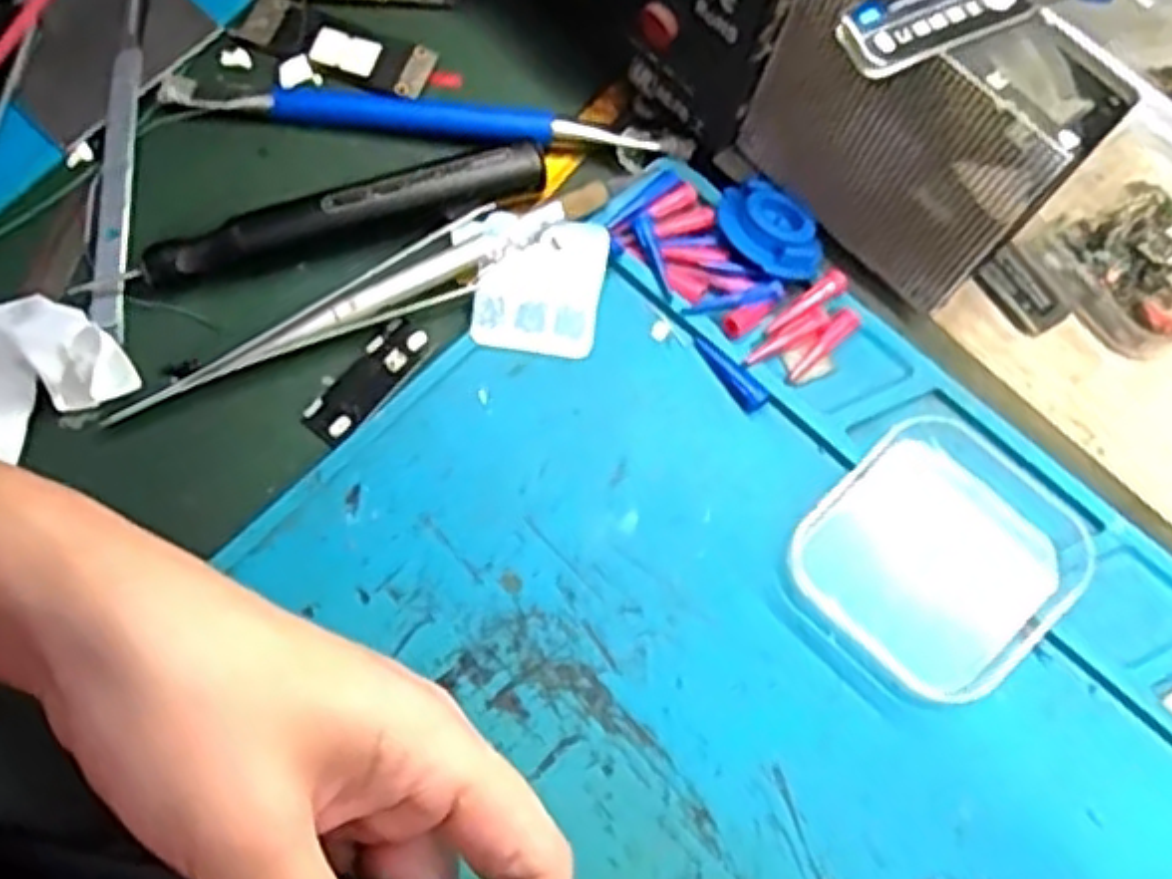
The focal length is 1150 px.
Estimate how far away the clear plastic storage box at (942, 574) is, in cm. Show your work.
Opposite edges: (845, 474), (1037, 645)
Physical size across the view ≈ 7.0 cm
Apparent size = sqrt((1037 - 845)^2 + (645 - 474)^2) = 257 px
Depth = focal length * physical size / apparent size = 1150 * 7.0 / 257 = 31.3 cm
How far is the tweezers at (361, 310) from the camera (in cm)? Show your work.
Opposite edges: (104, 428), (509, 211)
Physical size across the view ≈ 13.6 cm
Apparent size = sqrt((509 - 104)^2 + (428 - 211)^2) = 459 px
Depth = focal length * physical size / apparent size = 1150 * 13.6 / 459 = 34.1 cm
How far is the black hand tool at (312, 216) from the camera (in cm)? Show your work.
Opposite edges: (128, 279), (545, 159)
Physical size across the view ≈ 13.1 cm
Apparent size = sqrt((545 - 128)^2 + (279 - 159)^2) = 434 px
Depth = focal length * physical size / apparent size = 1150 * 13.1 / 434 = 34.7 cm
